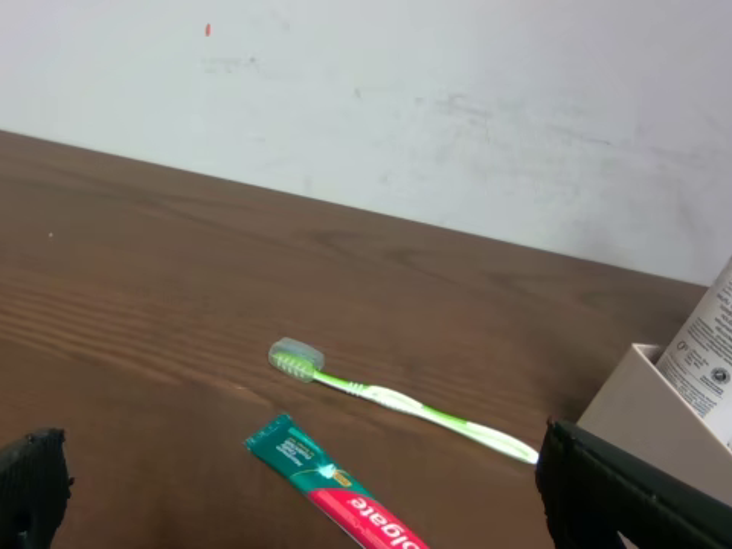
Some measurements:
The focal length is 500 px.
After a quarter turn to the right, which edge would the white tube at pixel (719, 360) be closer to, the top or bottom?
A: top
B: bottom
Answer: B
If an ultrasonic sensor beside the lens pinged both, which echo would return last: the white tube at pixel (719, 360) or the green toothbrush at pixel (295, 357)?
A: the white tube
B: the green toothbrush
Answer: B
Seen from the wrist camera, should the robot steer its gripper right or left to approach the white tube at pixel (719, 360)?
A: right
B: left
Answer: A
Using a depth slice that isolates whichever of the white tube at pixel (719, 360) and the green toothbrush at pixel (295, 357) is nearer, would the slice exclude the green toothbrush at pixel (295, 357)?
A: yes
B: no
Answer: A
